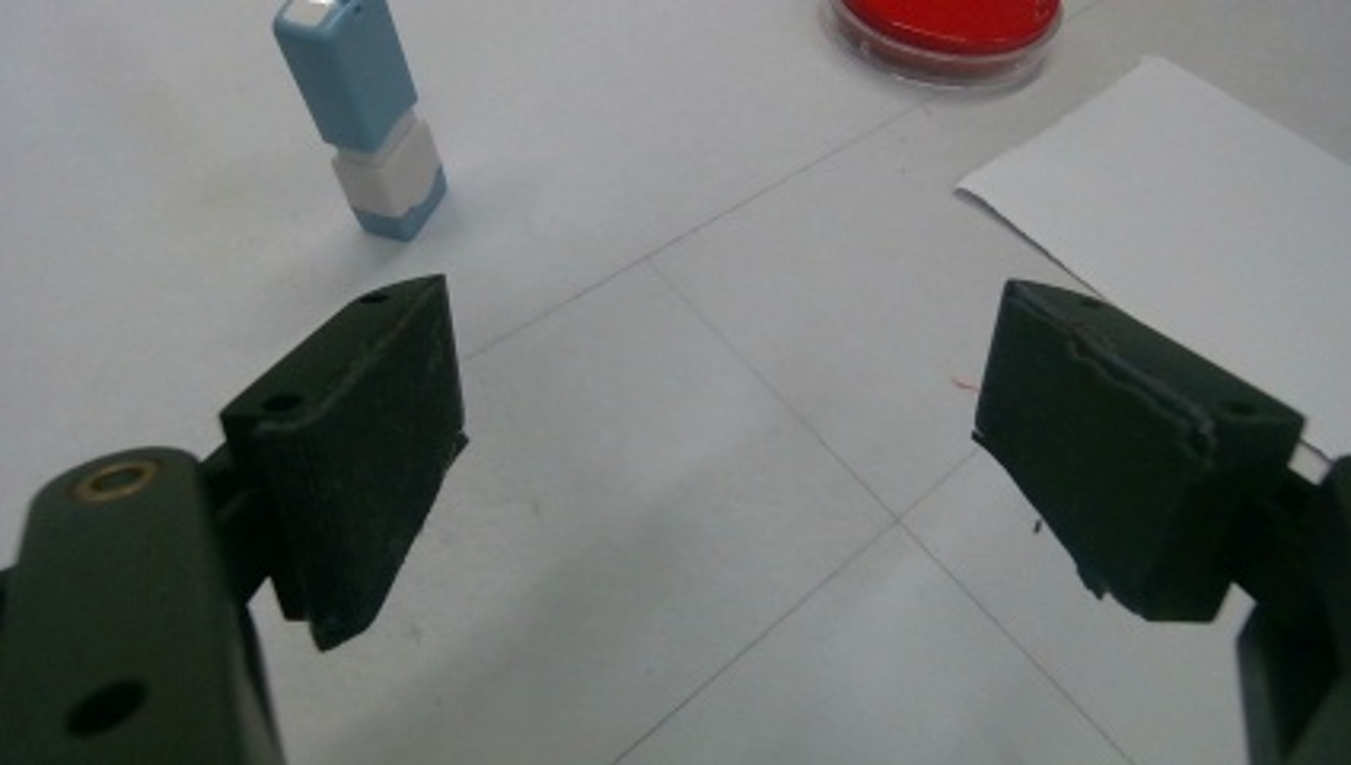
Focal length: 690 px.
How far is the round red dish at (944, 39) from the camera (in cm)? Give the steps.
Real span ≈ 6.3 cm
Edge pixels: (849, 43), (1046, 43)
Apparent span = 1046 − 849 = 197 px
Depth = focal length × real span ÷ apparent span = 690 × 6.3 ÷ 197 = 22.1 cm
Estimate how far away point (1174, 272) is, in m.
0.188
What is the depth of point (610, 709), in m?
0.128
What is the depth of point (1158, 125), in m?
0.220
